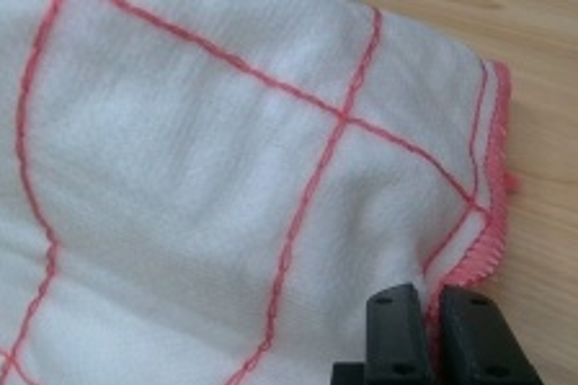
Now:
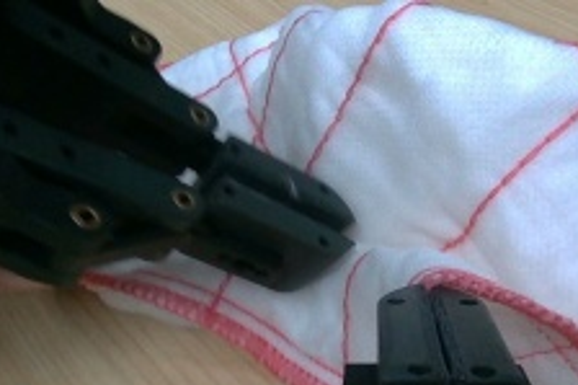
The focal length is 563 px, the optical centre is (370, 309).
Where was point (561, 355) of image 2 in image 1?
hidden
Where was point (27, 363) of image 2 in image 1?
out of view
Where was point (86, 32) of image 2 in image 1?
out of view
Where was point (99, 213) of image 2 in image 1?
out of view
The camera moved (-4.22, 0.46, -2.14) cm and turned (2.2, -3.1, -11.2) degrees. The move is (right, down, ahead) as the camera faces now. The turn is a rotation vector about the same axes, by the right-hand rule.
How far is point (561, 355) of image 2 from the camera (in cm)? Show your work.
In image 1: hidden, so can't triangulate
Estimated depth: about 11.8 cm
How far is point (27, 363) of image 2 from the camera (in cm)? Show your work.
In image 1: out of view, so can't triangulate
Estimated depth: about 17.3 cm
